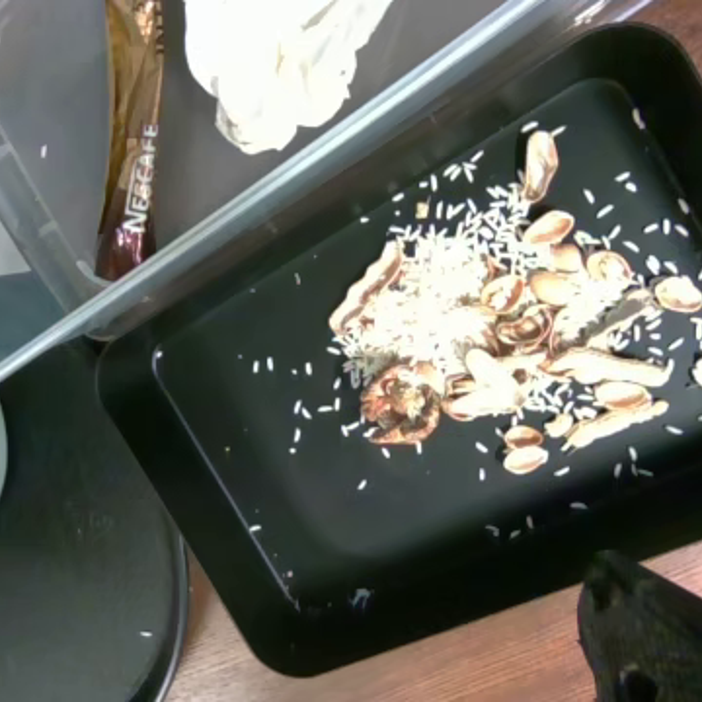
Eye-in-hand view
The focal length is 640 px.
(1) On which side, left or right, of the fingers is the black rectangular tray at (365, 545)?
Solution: right
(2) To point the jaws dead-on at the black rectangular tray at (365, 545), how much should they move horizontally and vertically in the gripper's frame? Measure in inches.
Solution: right by 1.8 and down by 6.1
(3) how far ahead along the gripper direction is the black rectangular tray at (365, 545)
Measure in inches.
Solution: 7.1
